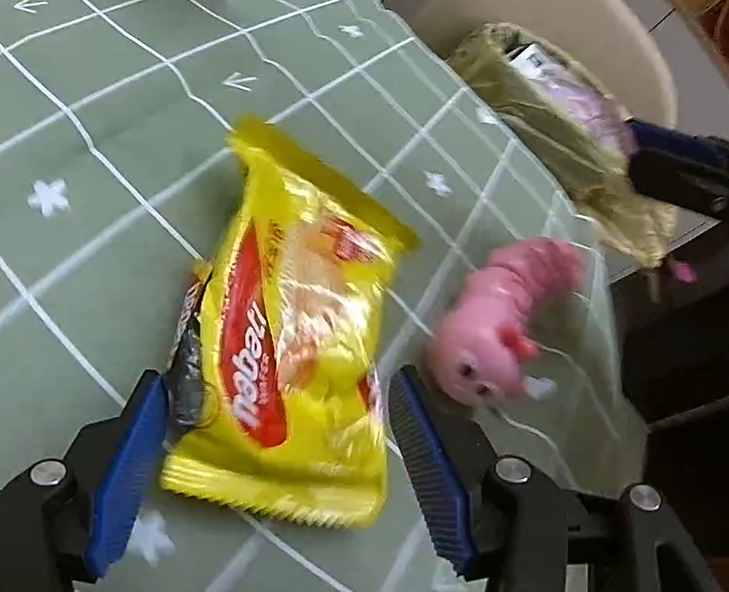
### In terms of depth, which comes first from the camera: the spot at pixel (207,107) or the spot at pixel (571,186)? Answer in JSON.
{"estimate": "spot at pixel (207,107)"}

### what's the real distance the spot at pixel (60,500) to the spot at pixel (619,81)
In metres, please. Answer in JSON.
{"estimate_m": 0.611}

### From where this photo was taken, how far away is the spot at pixel (619,81) (metres)? Answer in JSON.
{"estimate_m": 0.469}

### Say the depth of the spot at pixel (273,320). In metres, please. Answer in JSON.
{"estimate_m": 0.125}

### At what distance from the camera does the spot at pixel (417,308) appear (metres)? Answer in JSON.
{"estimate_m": 0.195}

### What depth does the camera see the spot at pixel (444,508) at (metres)? Answer in JSON.
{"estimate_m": 0.080}

### Say whether the spot at pixel (60,500) is located less than 0.04 m from the camera that shot this. Answer in JSON.
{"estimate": false}

